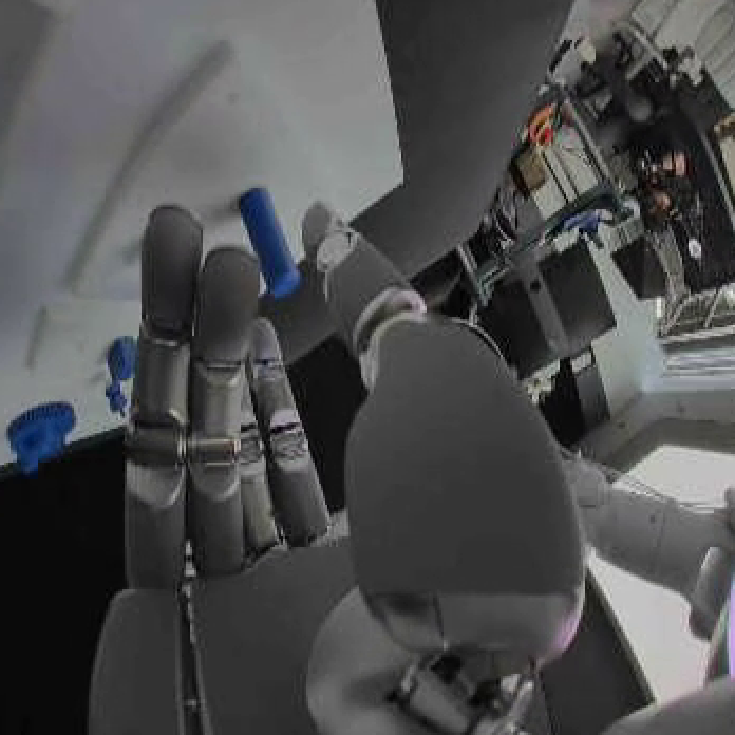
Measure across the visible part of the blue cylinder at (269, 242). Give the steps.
Physical size ≈ 4.6 cm
Opposite edges: (250, 191), (288, 294)
Apparent size = √((288 − 250)² + (294 − 191)²) = 110 px
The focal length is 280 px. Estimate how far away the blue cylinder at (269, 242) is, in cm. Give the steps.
Distance = focal length × physical size ÷ apparent size = 280 × 4.6 ÷ 110 = 11.7 cm
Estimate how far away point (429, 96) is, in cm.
13.6
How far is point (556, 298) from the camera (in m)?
0.836
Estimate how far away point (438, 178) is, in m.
0.238
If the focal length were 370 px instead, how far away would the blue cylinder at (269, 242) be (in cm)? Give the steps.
Distance = focal length × physical size ÷ apparent size = 370 × 4.6 ÷ 110 = 15.5 cm
